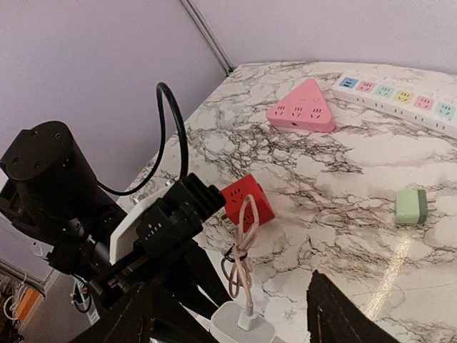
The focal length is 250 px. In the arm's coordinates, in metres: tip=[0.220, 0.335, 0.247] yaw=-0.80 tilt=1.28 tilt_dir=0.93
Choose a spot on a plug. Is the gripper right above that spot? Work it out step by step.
Plug: pixel (411, 204)
Where the gripper would land: (316, 332)
Gap right in the picture: about 0.163 m
Gap up in the picture: about 0.116 m
Picture right, in the arm's axes = (cos(yaw), sin(yaw)) = (cos(-0.80), sin(-0.80)) = (0.697, -0.717)
Picture up, in the arm's axes = (-sin(yaw), cos(yaw)) = (0.717, 0.697)
Move = gap right * picture right + gap up * picture up = 0.163 * (0.697, -0.717) + 0.116 * (0.717, 0.697) = (0.197, -0.036) m
Target = tip + move = (0.220, 0.335) + (0.197, -0.036) = (0.417, 0.299) m
Distance to move = sqrt(0.197^2 + (-0.036)^2) = 0.200 m
Lined up (within 0.02 m)? 0.200 >= 0.02, so no
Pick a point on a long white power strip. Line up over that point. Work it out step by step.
Long white power strip: pixel (427, 107)
Where the gripper would land: (316, 332)
Gap right in the picture: about 0.285 m
Gap up in the picture: about 0.262 m
Picture right, in the arm's axes = (cos(yaw), sin(yaw)) = (cos(-0.80), sin(-0.80)) = (0.697, -0.717)
Picture up, in the arm's axes = (-sin(yaw), cos(yaw)) = (0.717, 0.697)
Move = gap right * picture right + gap up * picture up = 0.285 * (0.697, -0.717) + 0.262 * (0.717, 0.697) = (0.386, -0.022) m
Target = tip + move = (0.220, 0.335) + (0.386, -0.022) = (0.606, 0.313) m
Distance to move = sqrt(0.386^2 + (-0.022)^2) = 0.387 m
Lined up to begin with (within 0.02 m)? 0.387 >= 0.02, so no
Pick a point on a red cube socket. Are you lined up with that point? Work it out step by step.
Red cube socket: pixel (235, 193)
Where the gripper would land: (316, 332)
Gap right in the picture: about -0.073 m
Gap up in the picture: about 0.212 m
Picture right, in the arm's axes = (cos(yaw), sin(yaw)) = (cos(-0.80), sin(-0.80)) = (0.697, -0.717)
Picture up, in the arm's axes = (-sin(yaw), cos(yaw)) = (0.717, 0.697)
Move = gap right * picture right + gap up * picture up = -0.073 * (0.697, -0.717) + 0.212 * (0.717, 0.697) = (0.101, 0.200) m
Target = tip + move = (0.220, 0.335) + (0.101, 0.200) = (0.321, 0.535) m
Distance to move = sqrt(0.101^2 + 0.200^2) = 0.224 m
Lined up (within 0.02 m)? 0.224 >= 0.02, so no
